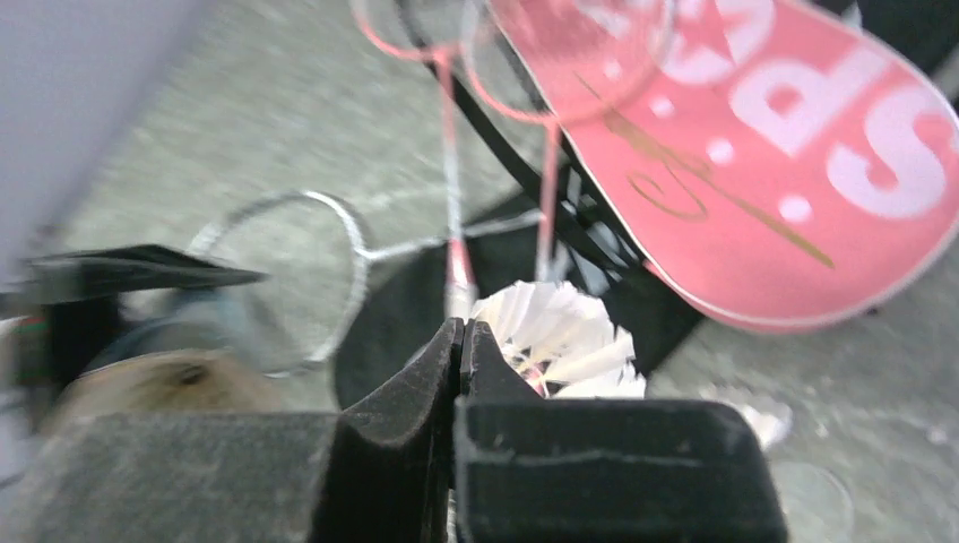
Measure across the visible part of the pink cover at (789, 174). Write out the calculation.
True size ≈ 26.0 cm
Opposite edges: (659, 59), (910, 281)
Size in the image = √((910 - 659)² + (281 - 59)²) = 335 px
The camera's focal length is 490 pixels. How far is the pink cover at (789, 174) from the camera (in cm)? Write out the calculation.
Distance = focal length × true size / size in the image = 490 × 26.0 / 335 = 38.0 cm
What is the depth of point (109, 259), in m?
0.272
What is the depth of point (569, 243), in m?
0.438
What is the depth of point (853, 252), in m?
0.345
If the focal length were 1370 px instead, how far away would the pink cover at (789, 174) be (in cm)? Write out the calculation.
Distance = focal length × true size / size in the image = 1370 × 26.0 / 335 = 106.3 cm
